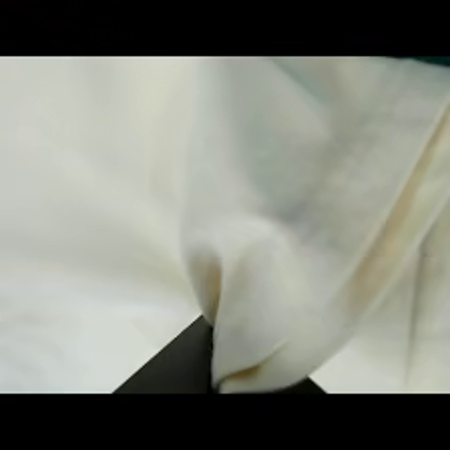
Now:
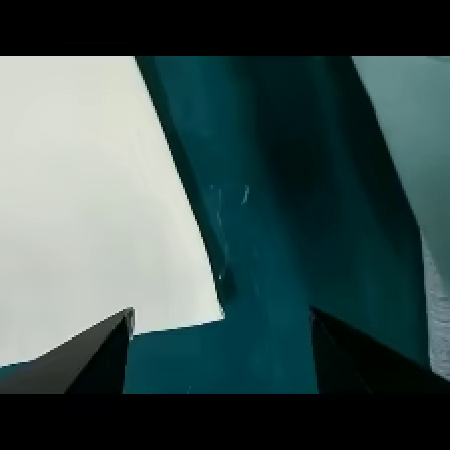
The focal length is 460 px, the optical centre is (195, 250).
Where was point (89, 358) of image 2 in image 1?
on the gripper
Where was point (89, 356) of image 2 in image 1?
on the gripper
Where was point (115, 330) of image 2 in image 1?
on the gripper
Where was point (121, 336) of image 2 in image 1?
on the gripper
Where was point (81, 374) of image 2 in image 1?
on the gripper
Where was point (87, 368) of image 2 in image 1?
on the gripper
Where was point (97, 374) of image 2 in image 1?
on the gripper
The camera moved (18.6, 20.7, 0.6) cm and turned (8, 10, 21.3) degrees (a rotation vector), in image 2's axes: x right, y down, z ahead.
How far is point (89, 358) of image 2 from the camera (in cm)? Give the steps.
In image 1: it moves with the camera, so can't triangulate
Estimated depth ≈ 12.9 cm
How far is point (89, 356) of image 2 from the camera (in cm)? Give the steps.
In image 1: it moves with the camera, so can't triangulate
Estimated depth ≈ 12.9 cm
